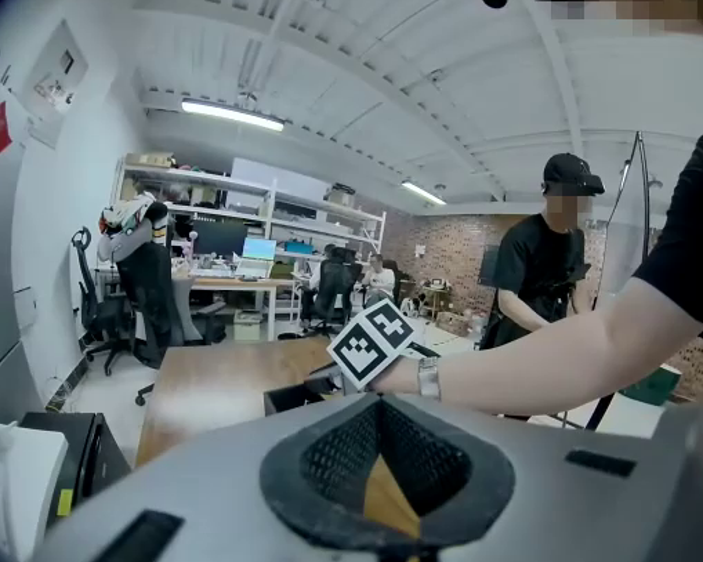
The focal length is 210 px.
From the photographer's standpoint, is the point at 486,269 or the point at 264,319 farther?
the point at 486,269

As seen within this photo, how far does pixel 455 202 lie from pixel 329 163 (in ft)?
9.516

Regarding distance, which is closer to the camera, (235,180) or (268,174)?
(235,180)

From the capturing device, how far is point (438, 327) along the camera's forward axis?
382.8 centimetres

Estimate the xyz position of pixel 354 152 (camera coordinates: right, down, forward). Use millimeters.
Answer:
(7, -2234, 3353)

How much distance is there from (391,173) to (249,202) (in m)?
2.956

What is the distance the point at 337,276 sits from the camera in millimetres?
2214

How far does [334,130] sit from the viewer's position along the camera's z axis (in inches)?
110.87

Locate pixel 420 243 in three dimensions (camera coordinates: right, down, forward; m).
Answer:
(1.755, -0.981, 5.135)

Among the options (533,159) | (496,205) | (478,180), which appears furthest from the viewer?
(496,205)

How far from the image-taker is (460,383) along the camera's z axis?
0.194m

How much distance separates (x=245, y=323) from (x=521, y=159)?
4240 millimetres

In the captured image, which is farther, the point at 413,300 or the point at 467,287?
the point at 413,300

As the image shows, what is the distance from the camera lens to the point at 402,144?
287.0 centimetres

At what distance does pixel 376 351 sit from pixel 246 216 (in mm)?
2842

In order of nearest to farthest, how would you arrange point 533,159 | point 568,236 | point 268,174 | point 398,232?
point 568,236 → point 533,159 → point 268,174 → point 398,232

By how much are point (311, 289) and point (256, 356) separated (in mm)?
1799

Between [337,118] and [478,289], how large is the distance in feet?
13.147

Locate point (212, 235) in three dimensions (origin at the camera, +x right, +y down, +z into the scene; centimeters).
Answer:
(-152.2, -50.8, 208.6)

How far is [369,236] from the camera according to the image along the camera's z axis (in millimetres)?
4037

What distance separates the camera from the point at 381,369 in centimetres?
21.9

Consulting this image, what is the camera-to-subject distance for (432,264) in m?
4.822

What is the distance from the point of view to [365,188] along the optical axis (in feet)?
13.821
